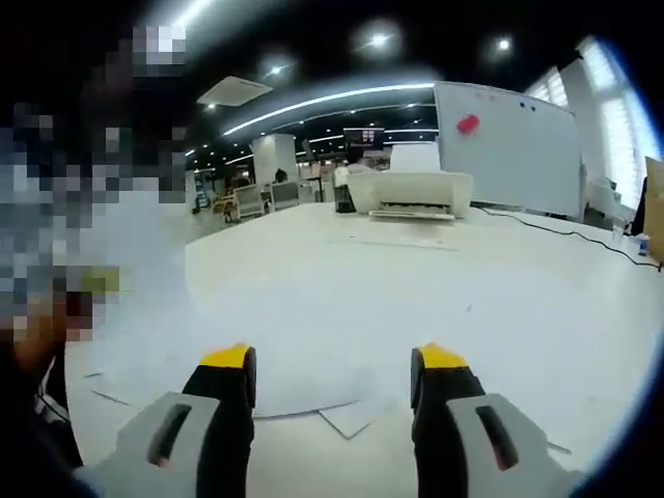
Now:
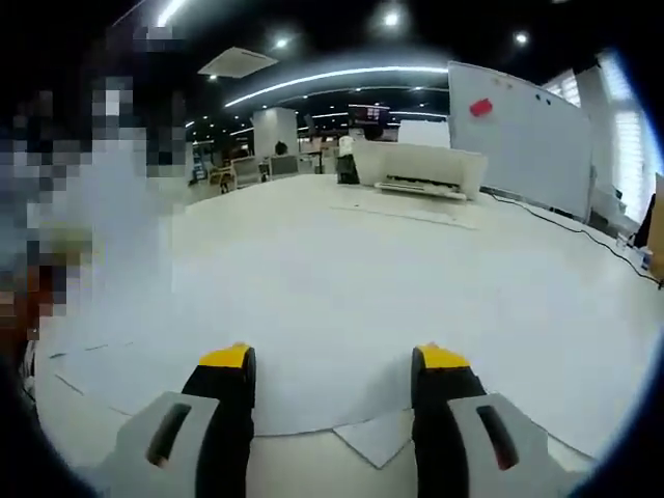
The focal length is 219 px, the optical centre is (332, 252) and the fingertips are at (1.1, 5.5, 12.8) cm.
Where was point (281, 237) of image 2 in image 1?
[285, 271]
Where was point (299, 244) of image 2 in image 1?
[301, 277]
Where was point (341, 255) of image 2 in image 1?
[337, 285]
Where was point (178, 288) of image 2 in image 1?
[198, 315]
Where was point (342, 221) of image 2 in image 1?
[339, 253]
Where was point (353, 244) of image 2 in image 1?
[347, 275]
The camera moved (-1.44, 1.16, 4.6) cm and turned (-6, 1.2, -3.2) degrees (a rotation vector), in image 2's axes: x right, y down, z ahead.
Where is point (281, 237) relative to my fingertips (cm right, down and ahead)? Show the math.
In image 1: (285, 271)
Lens distortion: small
With the camera's turn undone = (285, 271) rotated by (6, -1.2, 3.2) degrees = (280, 245)
Shift in y = 245 - 237 = 8 px, too small to triangulate
Estimated depth ~ 29.9 cm
Right of the camera = (x - centre x) * depth / focal length = (281 - 332) * 29.9 / 219 = -7.0 cm
Down from the camera = (y - centre y) * depth / focal length = (237 - 252) * 29.9 / 219 = -2.0 cm
From the fingertips = (right, down, depth) - fingertips = (-7.0, -2.0, 29.9) - (1.1, 5.5, 12.8) = (-8.1, -7.5, 17.1) cm
Is that point where the fingertips would close? no
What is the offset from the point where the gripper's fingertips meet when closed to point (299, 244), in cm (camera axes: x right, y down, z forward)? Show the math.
In image 1: (301, 277)
Lens distortion: small
With the camera's turn undone = (301, 277) rotated by (6, -1.2, 3.2) degrees = (296, 252)
Shift in y = 252 - 244 = 8 px, too small to triangulate
Estimated depth ~ 27.5 cm
Right of the camera = (x - centre x) * depth / focal length = (299 - 332) * 27.5 / 219 = -4.1 cm
Down from the camera = (y - centre y) * depth / focal length = (244 - 252) * 27.5 / 219 = -1.0 cm
From the fingertips = (right, down, depth) - fingertips = (-4.1, -1.0, 27.5) - (1.1, 5.5, 12.8) = (-5.2, -6.5, 14.7) cm
Is that point where the fingertips would close? no
